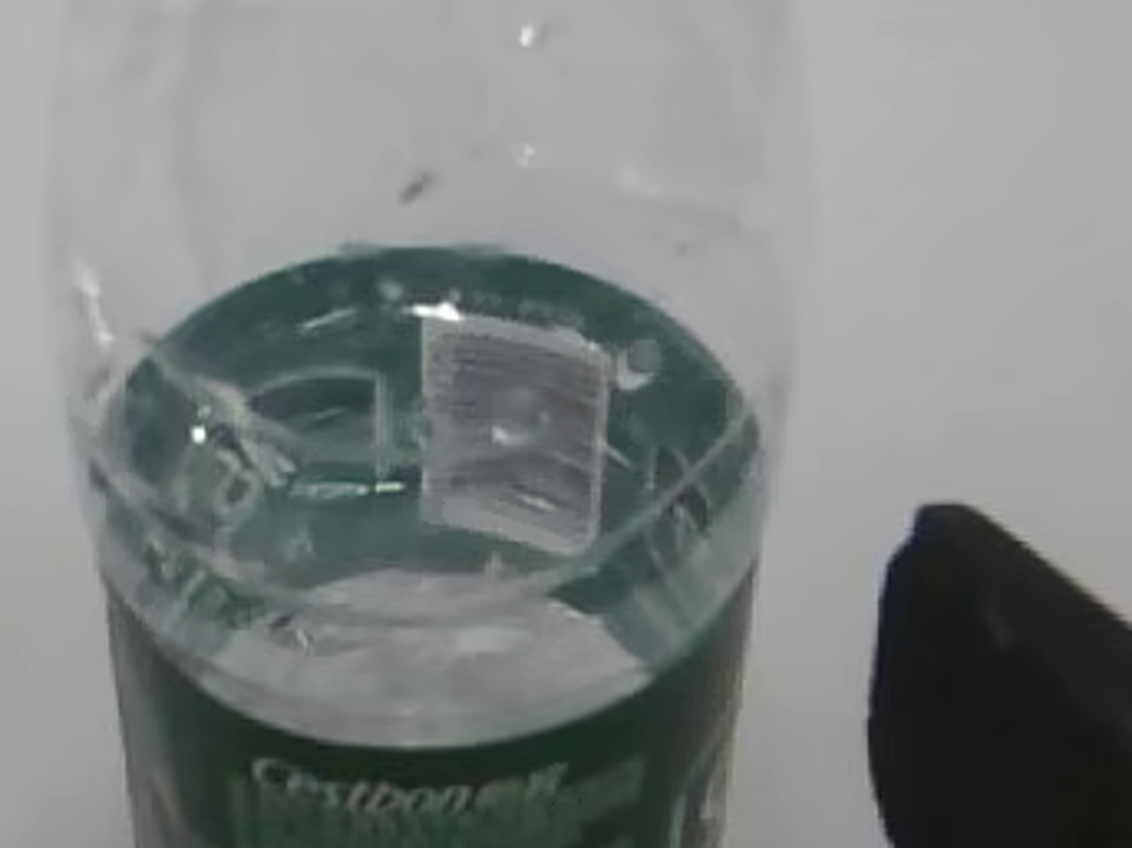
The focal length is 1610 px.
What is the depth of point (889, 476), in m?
0.251
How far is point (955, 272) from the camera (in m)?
0.293
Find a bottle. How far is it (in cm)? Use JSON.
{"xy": [433, 140], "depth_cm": 32.6}
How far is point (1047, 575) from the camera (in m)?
0.104
